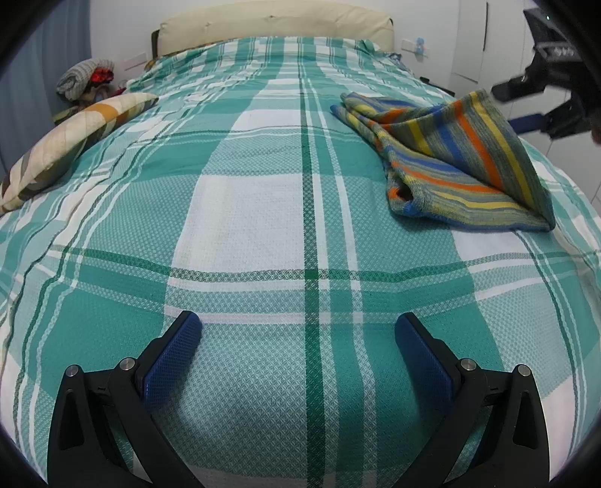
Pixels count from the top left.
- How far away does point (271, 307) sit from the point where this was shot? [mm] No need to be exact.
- 103 mm.
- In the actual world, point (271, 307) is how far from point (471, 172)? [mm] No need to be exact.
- 231 mm.
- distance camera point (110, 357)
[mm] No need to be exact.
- 74 mm.
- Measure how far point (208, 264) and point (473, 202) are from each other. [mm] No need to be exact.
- 203 mm.
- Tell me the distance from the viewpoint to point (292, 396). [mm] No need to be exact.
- 79 mm.
